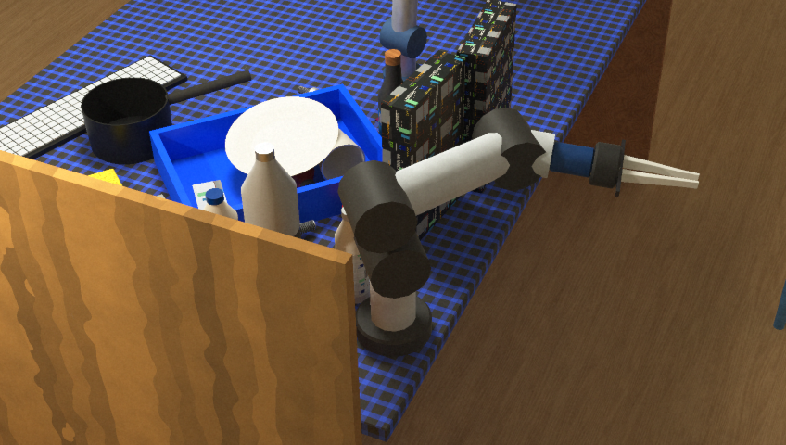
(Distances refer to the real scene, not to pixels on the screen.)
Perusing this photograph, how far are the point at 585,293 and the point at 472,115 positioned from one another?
3.818 ft

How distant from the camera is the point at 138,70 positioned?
8.197ft

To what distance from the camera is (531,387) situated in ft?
9.35

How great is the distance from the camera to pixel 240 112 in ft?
7.44

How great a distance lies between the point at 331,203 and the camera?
211.4 centimetres

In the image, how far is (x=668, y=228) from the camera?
3.31m

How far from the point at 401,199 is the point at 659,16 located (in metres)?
1.68

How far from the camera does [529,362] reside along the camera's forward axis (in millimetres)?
2917

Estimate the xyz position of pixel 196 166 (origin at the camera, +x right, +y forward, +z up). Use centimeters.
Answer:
(-38.4, 225.4, 10.9)

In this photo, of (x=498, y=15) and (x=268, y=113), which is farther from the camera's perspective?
(x=268, y=113)

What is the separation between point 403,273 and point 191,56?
3.419 feet

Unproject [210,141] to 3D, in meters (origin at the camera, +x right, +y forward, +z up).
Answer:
(-0.359, 2.277, 0.160)

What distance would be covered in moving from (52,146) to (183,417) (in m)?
0.81

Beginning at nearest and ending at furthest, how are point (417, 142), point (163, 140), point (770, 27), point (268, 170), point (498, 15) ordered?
point (268, 170), point (417, 142), point (498, 15), point (163, 140), point (770, 27)

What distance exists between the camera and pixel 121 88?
92.27 inches

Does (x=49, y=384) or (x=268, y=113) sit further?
(x=268, y=113)

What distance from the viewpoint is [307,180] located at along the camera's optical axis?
7.032 feet
